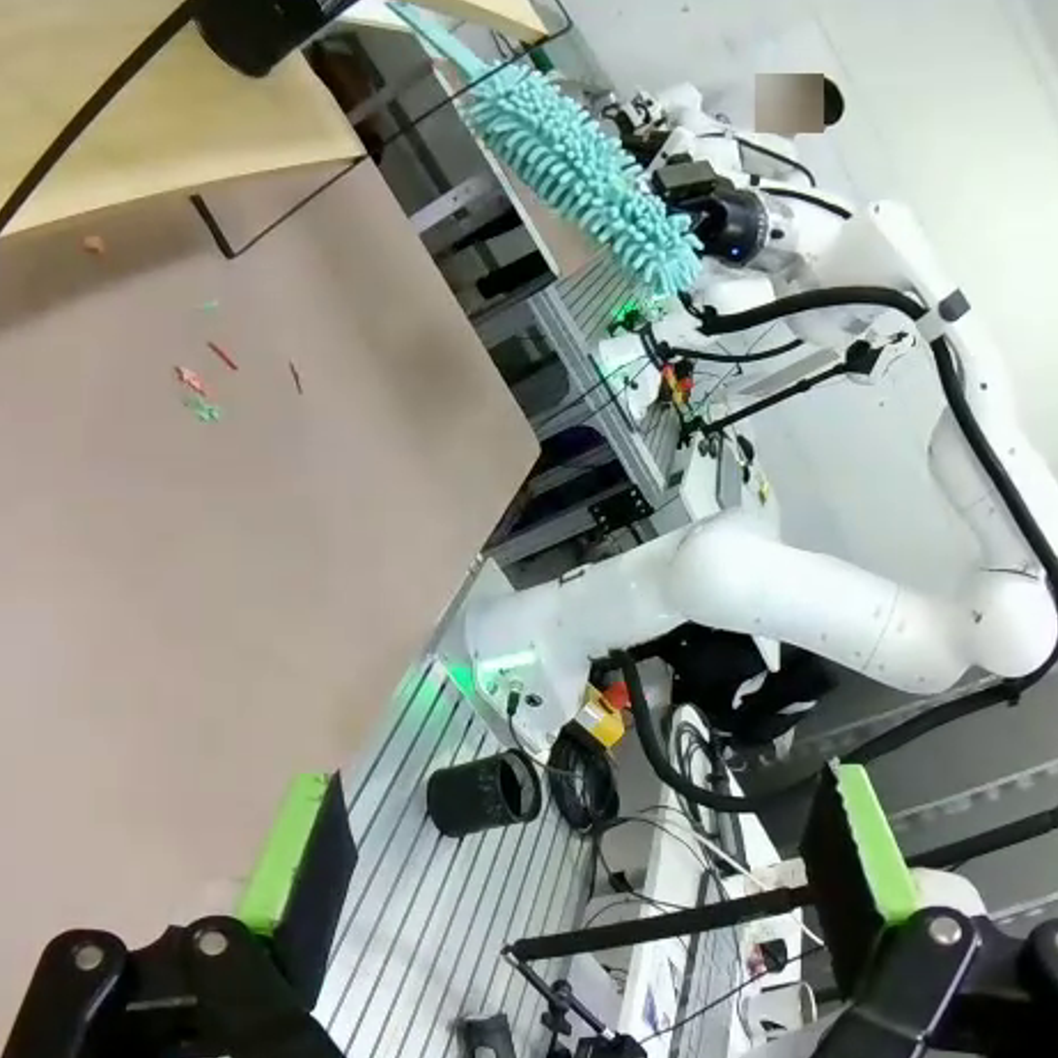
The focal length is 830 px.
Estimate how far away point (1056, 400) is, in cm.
318.9
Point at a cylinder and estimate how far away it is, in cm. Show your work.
Pixel: (492, 792)
Endpoints: (428, 809), (537, 781)
Size in pixels = sqrt((537 - 428)^2 + (809 - 781)^2) = 113 px
True size: about 12.4 cm
Depth = focal length * true size / size in pixels = 830 * 12.4 / 113 = 91.1 cm
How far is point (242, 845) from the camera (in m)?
0.488
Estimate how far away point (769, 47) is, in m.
2.819
